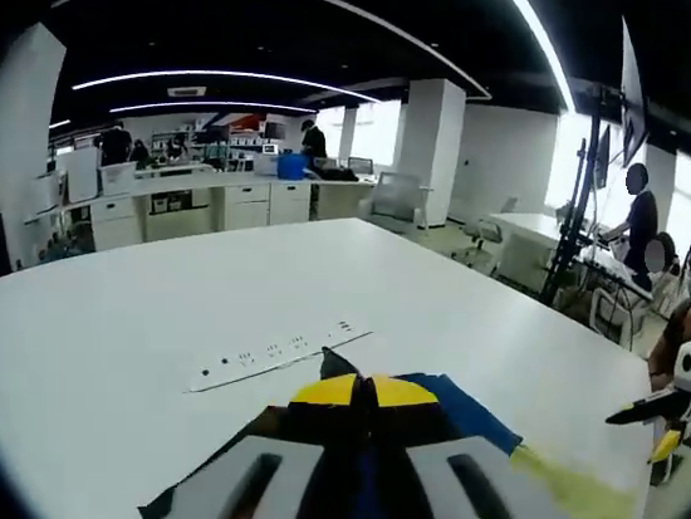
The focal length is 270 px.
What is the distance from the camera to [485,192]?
4.362 meters

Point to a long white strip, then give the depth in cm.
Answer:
[275, 352], 34.6 cm

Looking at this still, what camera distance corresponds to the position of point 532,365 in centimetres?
33.8

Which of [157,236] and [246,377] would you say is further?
[157,236]

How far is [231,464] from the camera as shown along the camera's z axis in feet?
0.158

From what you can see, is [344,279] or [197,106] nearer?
[344,279]

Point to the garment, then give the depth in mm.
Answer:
(480, 420), 242 mm

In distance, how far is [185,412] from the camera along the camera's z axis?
223mm

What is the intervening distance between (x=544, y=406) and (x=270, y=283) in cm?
53.9

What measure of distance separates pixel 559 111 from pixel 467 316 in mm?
4883

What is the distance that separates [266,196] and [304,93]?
5.050 meters

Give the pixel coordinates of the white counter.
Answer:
(122, 334)

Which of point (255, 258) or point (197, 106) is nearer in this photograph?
point (255, 258)

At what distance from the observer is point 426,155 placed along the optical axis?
3.929 metres

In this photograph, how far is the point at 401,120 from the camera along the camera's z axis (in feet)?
15.540

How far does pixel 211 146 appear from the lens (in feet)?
15.484

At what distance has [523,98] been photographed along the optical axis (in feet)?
10.815

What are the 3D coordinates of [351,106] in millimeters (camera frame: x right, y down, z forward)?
(92, -3708, 5660)

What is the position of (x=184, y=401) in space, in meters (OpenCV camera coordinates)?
(-0.193, 0.165, 0.237)

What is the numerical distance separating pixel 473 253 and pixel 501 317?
3.145m
